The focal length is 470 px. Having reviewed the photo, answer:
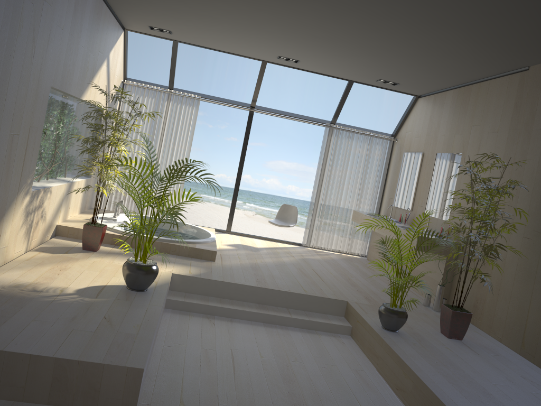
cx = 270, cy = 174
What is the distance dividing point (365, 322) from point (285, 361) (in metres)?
0.99

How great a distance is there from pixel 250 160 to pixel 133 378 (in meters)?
15.5

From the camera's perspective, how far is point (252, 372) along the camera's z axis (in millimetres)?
3406

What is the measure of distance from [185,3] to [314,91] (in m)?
13.3

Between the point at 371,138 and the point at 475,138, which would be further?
the point at 371,138

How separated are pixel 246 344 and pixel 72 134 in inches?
112

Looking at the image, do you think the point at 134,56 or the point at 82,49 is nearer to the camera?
the point at 82,49

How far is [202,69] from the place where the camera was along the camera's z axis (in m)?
17.5

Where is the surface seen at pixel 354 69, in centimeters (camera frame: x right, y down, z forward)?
(115, -145, 644)

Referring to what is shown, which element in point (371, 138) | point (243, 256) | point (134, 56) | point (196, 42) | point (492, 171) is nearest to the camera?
point (492, 171)

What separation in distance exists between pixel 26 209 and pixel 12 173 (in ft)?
1.88

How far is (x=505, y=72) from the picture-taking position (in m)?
5.20

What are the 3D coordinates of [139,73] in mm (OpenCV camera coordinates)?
(-4634, -3583, 16573)

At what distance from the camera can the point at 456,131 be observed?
6.02 meters

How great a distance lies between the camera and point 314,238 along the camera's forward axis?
7.77 meters

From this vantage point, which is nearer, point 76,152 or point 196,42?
point 76,152

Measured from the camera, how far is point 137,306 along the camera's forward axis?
354cm

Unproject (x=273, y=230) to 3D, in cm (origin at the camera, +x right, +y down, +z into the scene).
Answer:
(13, 216, 1809)

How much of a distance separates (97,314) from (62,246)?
1.90m

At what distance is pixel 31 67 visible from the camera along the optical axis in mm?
3733

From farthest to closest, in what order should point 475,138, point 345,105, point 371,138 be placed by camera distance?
point 345,105, point 371,138, point 475,138

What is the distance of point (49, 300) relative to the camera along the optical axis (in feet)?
10.9

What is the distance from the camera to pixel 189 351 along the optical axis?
11.6 feet
